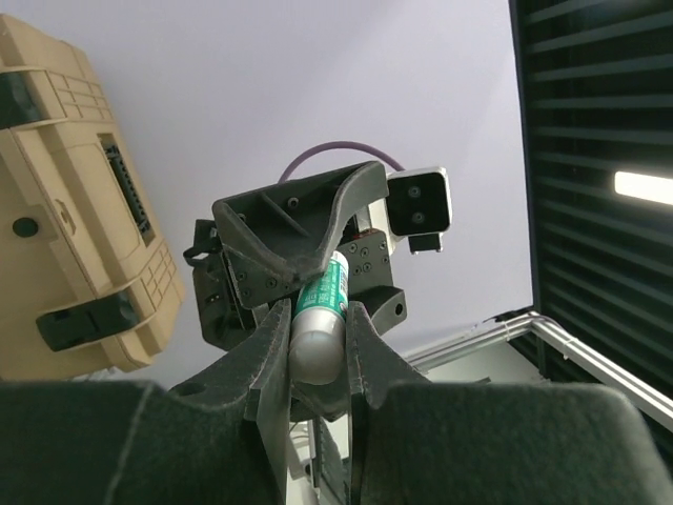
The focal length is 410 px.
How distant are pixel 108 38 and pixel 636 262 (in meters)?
2.740

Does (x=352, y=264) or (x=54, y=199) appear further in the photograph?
(x=54, y=199)

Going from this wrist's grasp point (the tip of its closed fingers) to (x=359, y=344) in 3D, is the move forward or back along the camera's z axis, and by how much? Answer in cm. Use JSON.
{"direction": "back", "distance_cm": 4.8}

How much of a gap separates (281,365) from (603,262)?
303.5cm

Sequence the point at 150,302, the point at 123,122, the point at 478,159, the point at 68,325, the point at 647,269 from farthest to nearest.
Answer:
1. the point at 647,269
2. the point at 478,159
3. the point at 123,122
4. the point at 150,302
5. the point at 68,325

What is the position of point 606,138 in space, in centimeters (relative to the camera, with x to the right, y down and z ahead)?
(145.2, -65.0, 222.3)

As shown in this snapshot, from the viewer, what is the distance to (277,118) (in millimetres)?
737

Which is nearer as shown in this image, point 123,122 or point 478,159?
point 123,122

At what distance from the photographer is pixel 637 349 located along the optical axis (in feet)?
8.561

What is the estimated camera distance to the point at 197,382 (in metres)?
0.076

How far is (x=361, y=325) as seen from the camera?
113 millimetres

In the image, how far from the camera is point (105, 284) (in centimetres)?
51.1

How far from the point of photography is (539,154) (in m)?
2.748

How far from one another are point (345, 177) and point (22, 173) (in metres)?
0.412

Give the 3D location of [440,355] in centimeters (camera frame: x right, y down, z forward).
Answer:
(22.7, 22.1, 93.6)

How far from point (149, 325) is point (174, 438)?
57.7 cm

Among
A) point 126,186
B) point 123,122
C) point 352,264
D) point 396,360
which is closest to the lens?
point 396,360

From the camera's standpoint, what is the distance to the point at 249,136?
2.422 ft

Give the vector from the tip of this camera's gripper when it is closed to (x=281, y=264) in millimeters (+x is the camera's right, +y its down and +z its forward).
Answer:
(-15, -16, 5)

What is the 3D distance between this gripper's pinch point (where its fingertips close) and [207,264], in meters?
0.231

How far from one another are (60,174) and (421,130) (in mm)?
592

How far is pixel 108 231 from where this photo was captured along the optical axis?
512 mm

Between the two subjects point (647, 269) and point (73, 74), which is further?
point (647, 269)

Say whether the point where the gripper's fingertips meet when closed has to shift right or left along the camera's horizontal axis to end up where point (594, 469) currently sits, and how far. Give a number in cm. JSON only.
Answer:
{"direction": "right", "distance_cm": 2.6}

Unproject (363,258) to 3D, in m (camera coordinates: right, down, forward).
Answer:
(0.014, 0.000, 0.256)

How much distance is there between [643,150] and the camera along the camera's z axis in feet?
6.937

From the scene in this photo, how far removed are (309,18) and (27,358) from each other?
665 millimetres
